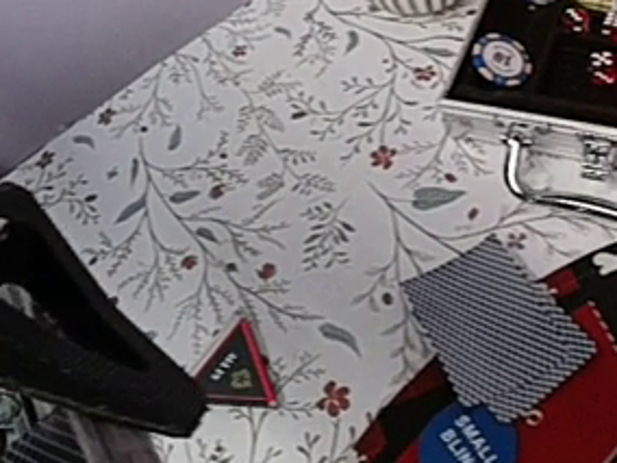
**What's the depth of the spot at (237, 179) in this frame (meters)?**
Somewhere near 0.503m.

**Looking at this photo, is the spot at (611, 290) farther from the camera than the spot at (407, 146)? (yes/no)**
no

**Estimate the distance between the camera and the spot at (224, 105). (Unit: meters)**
0.554m.

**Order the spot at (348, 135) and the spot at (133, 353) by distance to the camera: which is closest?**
It's the spot at (133, 353).

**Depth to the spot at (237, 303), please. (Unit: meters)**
The spot at (237, 303) sits about 0.446m away.

